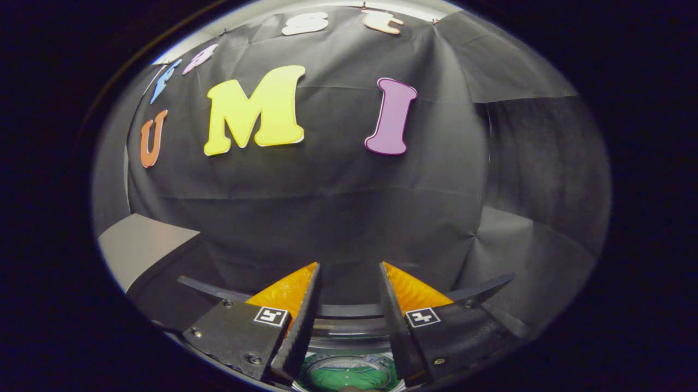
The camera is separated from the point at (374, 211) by 56.3 cm.
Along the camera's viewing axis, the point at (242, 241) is 53.2 cm out.
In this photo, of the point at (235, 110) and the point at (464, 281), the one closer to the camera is the point at (235, 110).
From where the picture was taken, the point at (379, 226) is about 58.1 cm away.
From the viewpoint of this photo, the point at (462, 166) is 48.6 cm away.
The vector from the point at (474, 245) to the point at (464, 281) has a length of 16.6 cm.
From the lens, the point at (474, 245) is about 50.9 cm away.
